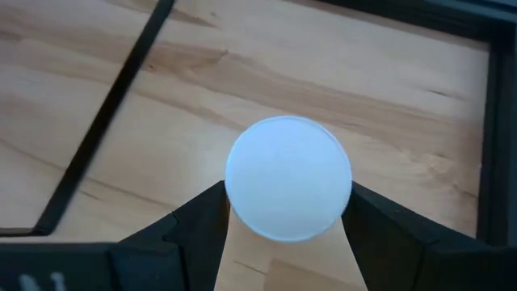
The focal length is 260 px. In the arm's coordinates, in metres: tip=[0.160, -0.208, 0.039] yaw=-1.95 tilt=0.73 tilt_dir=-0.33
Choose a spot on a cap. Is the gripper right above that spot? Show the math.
Cap: pixel (241, 201)
Spot straight below the gripper: (287, 191)
Gap right in the picture ≈ -0.015 m
Gap up in the picture ≈ -0.008 m
Picture right, in the arm's axes = (cos(yaw), sin(yaw)) = (cos(-1.95), sin(-1.95)) = (-0.370, -0.929)
Picture up, in the arm's axes = (-sin(yaw), cos(yaw)) = (0.929, -0.370)
Move = gap right · picture right + gap up · picture up = -0.015 · (-0.370, -0.929) + (-0.008) · (0.929, -0.370) = (-0.002, 0.017) m
Target = tip + move = (0.160, -0.208) + (-0.002, 0.017) = (0.158, -0.191) m
Distance to move = √((-0.002)² + 0.017²) = 0.017 m
Lined up (within 0.02 m)? 0.017 < 0.02, so yes
